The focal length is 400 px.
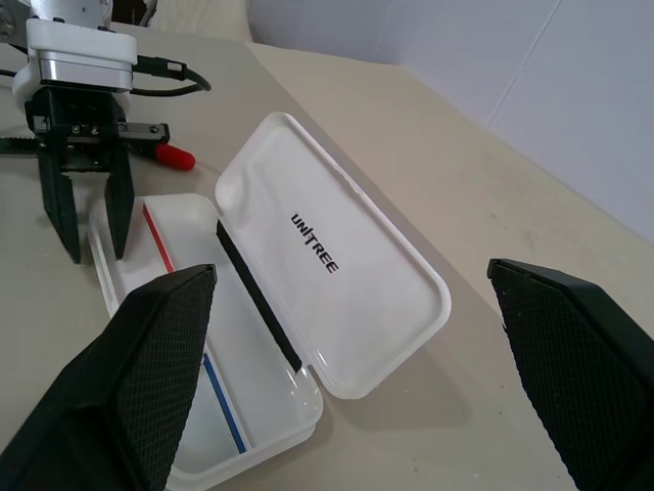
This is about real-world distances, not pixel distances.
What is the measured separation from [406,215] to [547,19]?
50.8 cm

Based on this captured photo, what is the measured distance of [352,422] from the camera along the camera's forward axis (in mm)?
231

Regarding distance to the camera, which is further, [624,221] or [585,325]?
[624,221]

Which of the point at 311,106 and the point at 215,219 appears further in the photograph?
the point at 311,106

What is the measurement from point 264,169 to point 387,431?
0.18 metres

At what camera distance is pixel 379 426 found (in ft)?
0.77

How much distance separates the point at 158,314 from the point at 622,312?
79 mm

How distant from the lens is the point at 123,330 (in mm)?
65

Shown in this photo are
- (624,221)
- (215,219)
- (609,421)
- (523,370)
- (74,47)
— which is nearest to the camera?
(609,421)

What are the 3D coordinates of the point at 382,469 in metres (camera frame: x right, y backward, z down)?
(0.033, -0.217, 0.120)

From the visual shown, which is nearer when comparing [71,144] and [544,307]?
[544,307]

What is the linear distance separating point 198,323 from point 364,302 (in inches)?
5.57

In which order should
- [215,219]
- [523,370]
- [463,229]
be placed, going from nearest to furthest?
[523,370] < [215,219] < [463,229]

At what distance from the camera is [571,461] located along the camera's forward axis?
0.230 feet

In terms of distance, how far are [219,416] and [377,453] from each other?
0.09 meters

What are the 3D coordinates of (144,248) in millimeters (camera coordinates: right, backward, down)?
(-122, -279, 1)

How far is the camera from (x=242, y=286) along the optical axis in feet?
0.93

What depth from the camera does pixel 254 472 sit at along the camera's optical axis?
0.20 m

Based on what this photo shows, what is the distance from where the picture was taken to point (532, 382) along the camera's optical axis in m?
0.08

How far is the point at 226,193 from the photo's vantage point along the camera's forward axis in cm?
29.2

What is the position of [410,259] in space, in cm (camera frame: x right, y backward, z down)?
(4.5, -20.5, 0.7)

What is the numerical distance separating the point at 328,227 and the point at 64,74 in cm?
16.4

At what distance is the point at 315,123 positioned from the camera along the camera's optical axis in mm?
548
